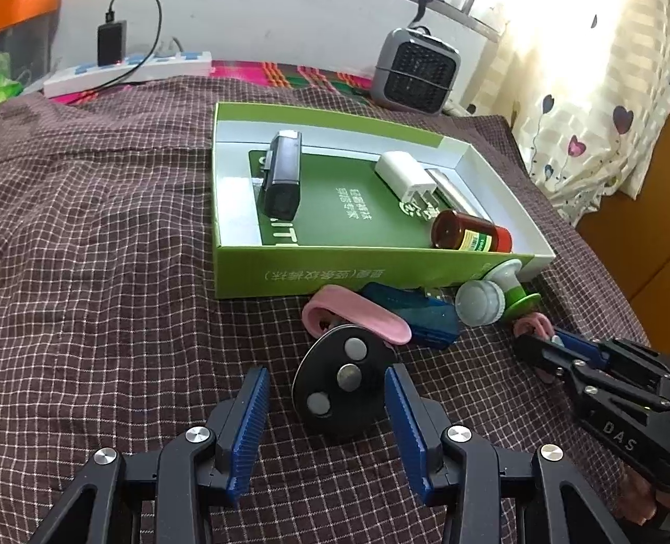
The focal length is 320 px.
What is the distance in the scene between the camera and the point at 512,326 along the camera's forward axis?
18.7 centimetres

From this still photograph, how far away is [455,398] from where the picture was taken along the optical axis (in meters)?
0.144

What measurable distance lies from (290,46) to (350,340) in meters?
0.579

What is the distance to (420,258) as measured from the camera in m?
0.156

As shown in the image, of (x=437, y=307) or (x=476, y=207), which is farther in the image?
(x=476, y=207)

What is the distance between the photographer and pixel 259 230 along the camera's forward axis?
0.174 metres

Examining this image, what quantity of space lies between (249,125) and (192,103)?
0.096 metres

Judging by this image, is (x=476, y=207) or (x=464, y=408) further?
(x=476, y=207)

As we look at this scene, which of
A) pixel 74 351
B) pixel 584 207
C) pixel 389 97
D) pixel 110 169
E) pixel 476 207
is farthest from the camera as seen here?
pixel 584 207

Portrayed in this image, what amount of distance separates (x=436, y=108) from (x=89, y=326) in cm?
48.7

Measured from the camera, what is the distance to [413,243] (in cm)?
20.8

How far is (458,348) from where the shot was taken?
166 mm

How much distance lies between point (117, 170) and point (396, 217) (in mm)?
204

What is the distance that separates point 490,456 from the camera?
63 mm

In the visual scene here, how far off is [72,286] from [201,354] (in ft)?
0.266

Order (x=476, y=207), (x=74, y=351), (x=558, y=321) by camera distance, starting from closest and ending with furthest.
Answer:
(x=74, y=351)
(x=558, y=321)
(x=476, y=207)

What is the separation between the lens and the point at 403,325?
0.138 m

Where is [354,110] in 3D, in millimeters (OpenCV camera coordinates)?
(22, -177, 319)

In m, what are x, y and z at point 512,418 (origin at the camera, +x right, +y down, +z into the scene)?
(0.099, 0.079, 0.144)

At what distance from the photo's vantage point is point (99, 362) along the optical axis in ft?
0.350

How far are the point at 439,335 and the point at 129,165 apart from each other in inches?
9.11

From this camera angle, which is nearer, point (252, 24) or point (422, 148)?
point (422, 148)

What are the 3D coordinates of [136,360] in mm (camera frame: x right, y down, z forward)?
(-84, 37, 113)
